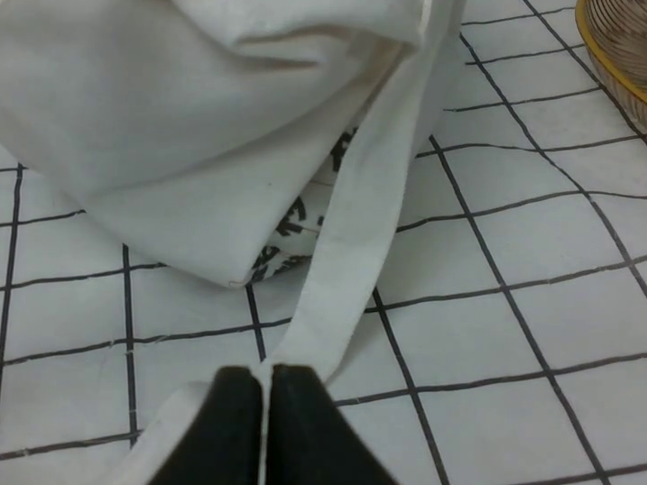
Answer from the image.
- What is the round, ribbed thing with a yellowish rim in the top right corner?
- Probably a woven basket
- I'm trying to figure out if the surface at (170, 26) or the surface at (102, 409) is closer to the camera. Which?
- the surface at (170, 26)
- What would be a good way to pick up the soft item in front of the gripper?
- Pinch the strap and lift gently
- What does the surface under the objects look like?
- White with a grid of dark lines
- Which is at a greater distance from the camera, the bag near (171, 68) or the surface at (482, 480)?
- the surface at (482, 480)
